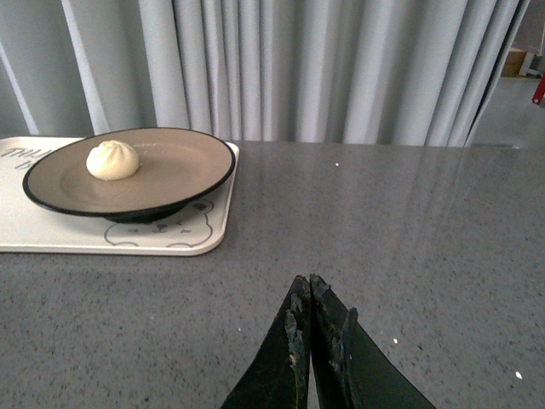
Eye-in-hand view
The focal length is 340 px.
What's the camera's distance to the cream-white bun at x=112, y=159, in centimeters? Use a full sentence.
Seen from the camera, the cream-white bun at x=112, y=159 lies at a depth of 40.0 centimeters.
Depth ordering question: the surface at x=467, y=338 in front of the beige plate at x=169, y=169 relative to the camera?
Yes.
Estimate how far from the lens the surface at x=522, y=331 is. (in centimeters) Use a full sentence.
The surface at x=522, y=331 is at a depth of 27.1 centimeters.
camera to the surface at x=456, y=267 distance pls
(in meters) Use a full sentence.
The surface at x=456, y=267 lies at roughly 0.337 meters from the camera.
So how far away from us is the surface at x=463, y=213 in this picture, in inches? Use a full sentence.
The camera is separated from the surface at x=463, y=213 by 16.7 inches.
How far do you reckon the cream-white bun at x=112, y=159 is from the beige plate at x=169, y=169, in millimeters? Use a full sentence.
The vector from the cream-white bun at x=112, y=159 to the beige plate at x=169, y=169 has a length of 72 millimeters.
